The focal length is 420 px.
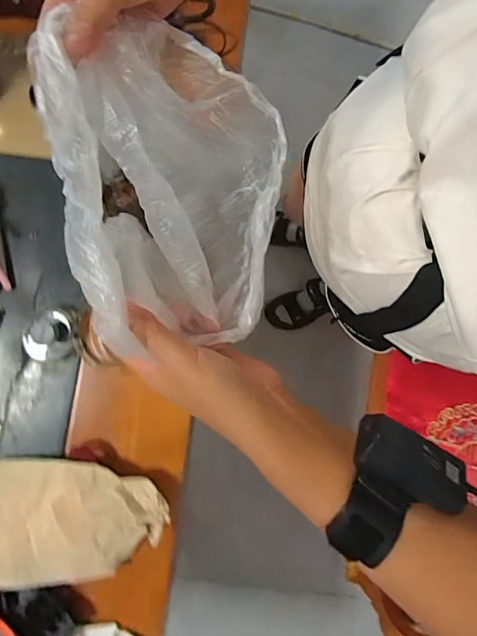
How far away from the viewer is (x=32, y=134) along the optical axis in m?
0.690

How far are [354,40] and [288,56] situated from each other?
24.8 cm

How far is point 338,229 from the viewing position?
361 millimetres

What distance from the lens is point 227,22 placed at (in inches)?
24.18

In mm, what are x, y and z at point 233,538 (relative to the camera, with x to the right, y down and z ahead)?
(-5, 614, 1398)

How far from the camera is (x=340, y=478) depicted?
306 mm

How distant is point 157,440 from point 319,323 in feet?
2.591

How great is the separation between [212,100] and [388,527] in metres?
0.317

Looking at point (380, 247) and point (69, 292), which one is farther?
point (69, 292)

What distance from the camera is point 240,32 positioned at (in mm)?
629

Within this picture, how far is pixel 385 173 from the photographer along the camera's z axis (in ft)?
0.990

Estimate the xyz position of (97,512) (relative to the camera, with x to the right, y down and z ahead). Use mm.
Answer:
(-182, 240, 629)

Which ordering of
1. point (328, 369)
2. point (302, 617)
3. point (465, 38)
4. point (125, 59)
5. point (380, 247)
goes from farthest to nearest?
point (302, 617) → point (328, 369) → point (380, 247) → point (125, 59) → point (465, 38)

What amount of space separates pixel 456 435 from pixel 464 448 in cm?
2.8

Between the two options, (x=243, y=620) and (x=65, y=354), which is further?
(x=243, y=620)

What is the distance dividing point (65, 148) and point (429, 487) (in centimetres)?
33.0

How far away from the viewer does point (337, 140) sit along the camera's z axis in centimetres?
34.7

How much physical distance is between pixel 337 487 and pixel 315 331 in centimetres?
103.1

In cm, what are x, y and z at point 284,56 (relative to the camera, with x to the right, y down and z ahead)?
(18.0, -101.0, 144.3)

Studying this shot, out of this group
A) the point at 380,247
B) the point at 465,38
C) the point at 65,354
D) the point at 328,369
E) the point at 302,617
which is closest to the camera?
the point at 465,38

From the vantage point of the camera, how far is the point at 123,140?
28.8 cm

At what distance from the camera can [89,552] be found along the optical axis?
623mm
